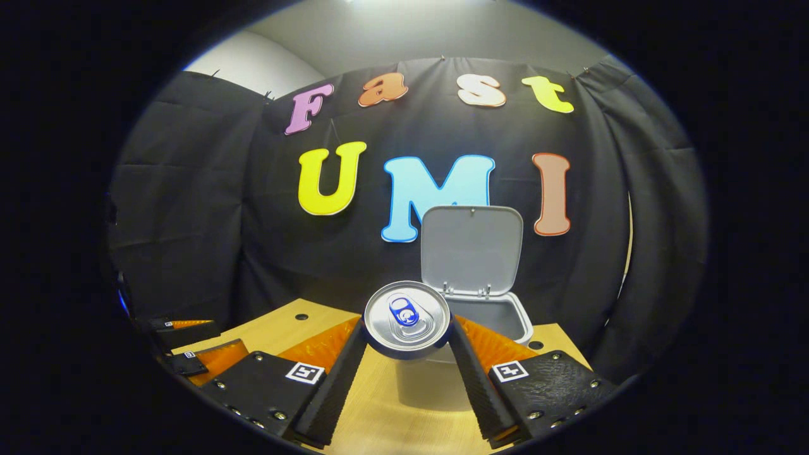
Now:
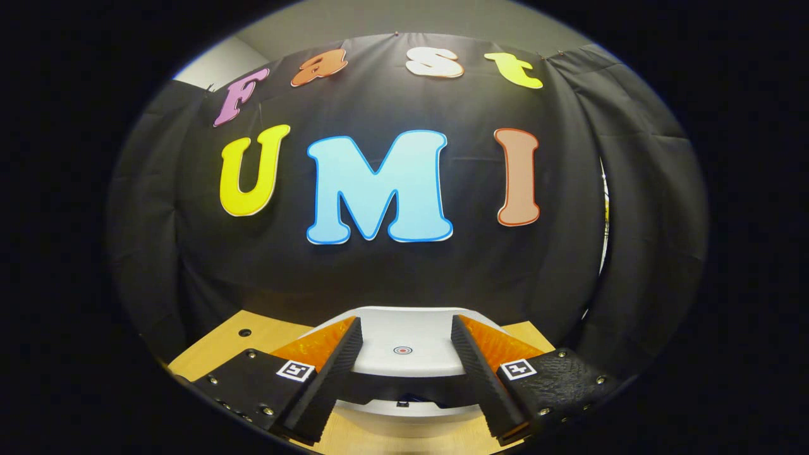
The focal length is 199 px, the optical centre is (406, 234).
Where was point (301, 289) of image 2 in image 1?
[366, 280]
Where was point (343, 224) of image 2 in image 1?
[412, 226]
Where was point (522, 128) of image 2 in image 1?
[556, 152]
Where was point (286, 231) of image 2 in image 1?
[360, 230]
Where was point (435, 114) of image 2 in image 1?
[485, 140]
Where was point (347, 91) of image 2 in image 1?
[411, 116]
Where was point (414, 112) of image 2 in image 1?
[468, 138]
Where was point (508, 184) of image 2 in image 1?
[543, 200]
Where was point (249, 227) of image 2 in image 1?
[324, 224]
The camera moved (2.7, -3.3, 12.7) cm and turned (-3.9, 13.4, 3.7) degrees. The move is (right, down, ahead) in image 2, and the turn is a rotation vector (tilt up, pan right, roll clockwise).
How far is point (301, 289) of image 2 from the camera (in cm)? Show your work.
Match in image 1: (366, 280)
Lens distortion: too large to triangulate
Depth by eye ~ 51.2 cm
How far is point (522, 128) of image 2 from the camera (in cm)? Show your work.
Match in image 1: (556, 152)
Lens distortion: too large to triangulate
Depth by eye ~ 42.8 cm
